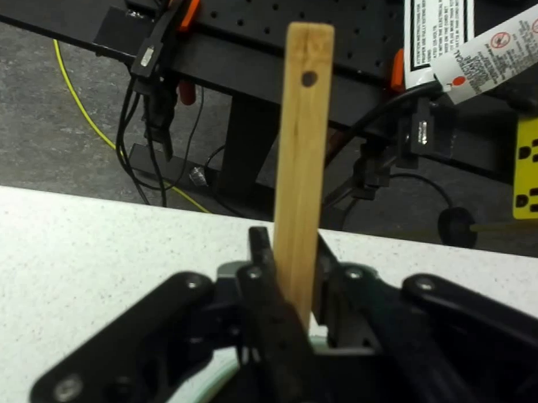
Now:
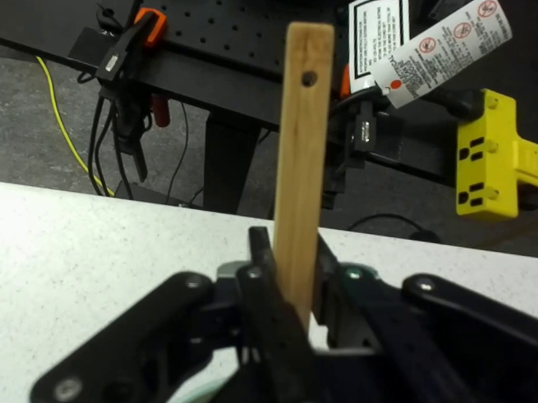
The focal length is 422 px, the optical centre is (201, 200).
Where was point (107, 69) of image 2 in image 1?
[143, 65]
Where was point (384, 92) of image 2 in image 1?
[445, 89]
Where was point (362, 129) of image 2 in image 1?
[419, 129]
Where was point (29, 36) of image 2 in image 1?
[49, 19]
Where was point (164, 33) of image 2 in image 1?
[198, 15]
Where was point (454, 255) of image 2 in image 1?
[510, 264]
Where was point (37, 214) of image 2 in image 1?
[77, 225]
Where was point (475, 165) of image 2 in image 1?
[537, 167]
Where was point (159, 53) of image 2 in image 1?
[193, 36]
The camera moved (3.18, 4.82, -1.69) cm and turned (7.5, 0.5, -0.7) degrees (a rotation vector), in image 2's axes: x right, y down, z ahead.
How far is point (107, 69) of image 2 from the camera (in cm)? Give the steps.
Same point in image 1: (143, 65)
Lens distortion: small
Corrected for the turn = (143, 65) rotated by (-7.5, -0.5, 0.7) degrees = (142, 123)
Shift in y = 123 - 69 = 54 px
Pixels from centre = 123 - 200 = -77 px
Depth = (focal length * move down - pixels from centre * move ahead) / shift = (422 * 4.82 - (-77) * (-1.69)) / 54 = (2034.04 - 130.13) / 54 = 1903.91 / 54 = 35.3 cm
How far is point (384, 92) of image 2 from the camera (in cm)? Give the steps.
Same point in image 1: (445, 89)
Lens distortion: small
Corrected for the turn = (445, 89) rotated by (-7.5, -0.5, 0.7) degrees = (435, 150)
Shift in y = 150 - 92 = 58 px
Pixels from centre = 150 - 200 = -50 px
Depth = (focal length * move down - pixels from centre * move ahead) / shift = (422 * 4.82 - (-50) * (-1.69)) / 58 = (2034.04 - 84.5) / 58 = 1949.54 / 58 = 33.6 cm
